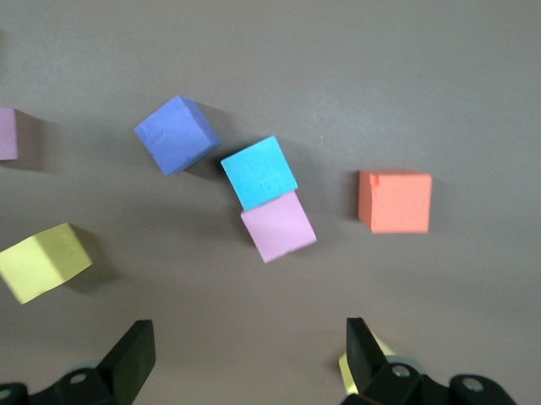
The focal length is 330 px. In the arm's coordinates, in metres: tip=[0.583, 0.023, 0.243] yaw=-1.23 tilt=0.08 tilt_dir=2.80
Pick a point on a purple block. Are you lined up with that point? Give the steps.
Purple block: pixel (279, 227)
Where the gripper would land: (269, 229)
Gap right in the picture ~ 0.011 m
Gap up in the picture ~ 0.002 m
Picture right, in the arm's axes = (cos(yaw), sin(yaw)) = (cos(-1.23), sin(-1.23)) = (0.334, -0.942)
Picture up, in the arm's axes = (-sin(yaw), cos(yaw)) = (0.942, 0.334)
Move = gap right * picture right + gap up * picture up = 0.011 * (0.334, -0.942) + 0.002 * (0.942, 0.334) = (0.006, -0.010) m
Goal = tip + move = (0.583, 0.023) + (0.006, -0.010) = (0.589, 0.013) m
Distance to move = sqrt(0.006**2 + (-0.010)**2) = 0.012 m
Lined up (within 0.02 m)? 0.012 < 0.02, so yes
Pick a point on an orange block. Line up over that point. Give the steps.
Orange block: pixel (393, 196)
Where the gripper would land: (269, 229)
Gap right in the picture ~ 0.128 m
Gap up in the picture ~ 0.036 m
Picture right, in the arm's axes = (cos(yaw), sin(yaw)) = (cos(-1.23), sin(-1.23)) = (0.334, -0.942)
Picture up, in the arm's axes = (-sin(yaw), cos(yaw)) = (0.942, 0.334)
Move = gap right * picture right + gap up * picture up = 0.128 * (0.334, -0.942) + 0.036 * (0.942, 0.334) = (0.077, -0.109) m
Goal = tip + move = (0.583, 0.023) + (0.077, -0.109) = (0.660, -0.086) m
Distance to move = sqrt(0.077**2 + (-0.109)**2) = 0.133 m
Lined up to begin with (within 0.02 m)? 0.133 >= 0.02, so no
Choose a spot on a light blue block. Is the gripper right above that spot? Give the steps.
Light blue block: pixel (258, 170)
Where the gripper would land: (269, 229)
Gap right in the picture ~ -0.010 m
Gap up in the picture ~ 0.062 m
Picture right, in the arm's axes = (cos(yaw), sin(yaw)) = (cos(-1.23), sin(-1.23)) = (0.334, -0.942)
Picture up, in the arm's axes = (-sin(yaw), cos(yaw)) = (0.942, 0.334)
Move = gap right * picture right + gap up * picture up = -0.010 * (0.334, -0.942) + 0.062 * (0.942, 0.334) = (0.055, 0.030) m
Goal = tip + move = (0.583, 0.023) + (0.055, 0.030) = (0.638, 0.053) m
Distance to move = sqrt(0.055**2 + 0.030**2) = 0.063 m
Lined up (within 0.02 m)? 0.063 >= 0.02, so no
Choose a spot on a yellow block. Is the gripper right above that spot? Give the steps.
Yellow block: pixel (42, 261)
Where the gripper would land: (269, 229)
Gap right in the picture ~ -0.253 m
Gap up in the picture ~ -0.039 m
Picture right, in the arm's axes = (cos(yaw), sin(yaw)) = (cos(-1.23), sin(-1.23)) = (0.334, -0.942)
Picture up, in the arm's axes = (-sin(yaw), cos(yaw)) = (0.942, 0.334)
Move = gap right * picture right + gap up * picture up = -0.253 * (0.334, -0.942) + (-0.039) * (0.942, 0.334) = (-0.121, 0.225) m
Goal = tip + move = (0.583, 0.023) + (-0.121, 0.225) = (0.462, 0.248) m
Distance to move = sqrt((-0.121)**2 + 0.225**2) = 0.255 m
Lined up (within 0.02 m)? 0.255 >= 0.02, so no
